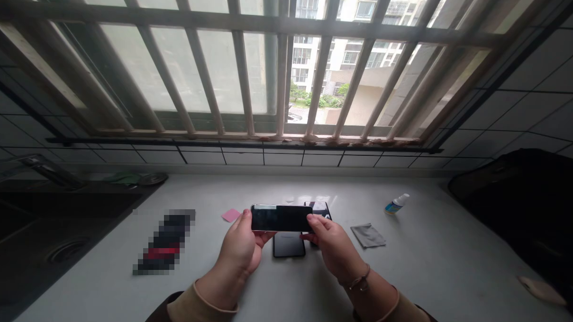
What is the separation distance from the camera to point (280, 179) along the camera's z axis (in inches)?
23.95

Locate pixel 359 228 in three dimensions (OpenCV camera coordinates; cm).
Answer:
(20.4, 25.3, 42.7)

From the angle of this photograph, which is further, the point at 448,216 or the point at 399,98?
the point at 399,98

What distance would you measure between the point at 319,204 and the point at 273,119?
39.7 centimetres

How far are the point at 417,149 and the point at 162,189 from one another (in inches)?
38.68

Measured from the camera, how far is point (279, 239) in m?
0.395

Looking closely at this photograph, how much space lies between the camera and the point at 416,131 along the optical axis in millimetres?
563

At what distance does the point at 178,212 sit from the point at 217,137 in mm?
320

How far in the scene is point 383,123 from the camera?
755mm

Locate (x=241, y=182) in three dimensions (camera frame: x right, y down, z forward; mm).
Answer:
(-179, 117, 612)

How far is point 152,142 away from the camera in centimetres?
52.8

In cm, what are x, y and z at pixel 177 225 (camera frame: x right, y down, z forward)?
(-28.2, 22.5, 40.2)

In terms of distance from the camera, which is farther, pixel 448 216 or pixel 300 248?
pixel 448 216

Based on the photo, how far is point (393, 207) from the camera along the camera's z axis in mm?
459

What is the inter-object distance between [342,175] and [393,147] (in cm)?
23.2

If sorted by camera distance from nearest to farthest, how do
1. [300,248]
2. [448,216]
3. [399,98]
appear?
[300,248] → [448,216] → [399,98]

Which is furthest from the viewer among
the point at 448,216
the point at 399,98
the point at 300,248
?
the point at 399,98

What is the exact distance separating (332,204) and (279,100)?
0.469 metres

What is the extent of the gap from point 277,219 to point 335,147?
445 mm

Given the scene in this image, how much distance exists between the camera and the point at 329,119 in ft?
18.463

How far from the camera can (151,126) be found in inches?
20.29

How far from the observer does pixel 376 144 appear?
546 millimetres
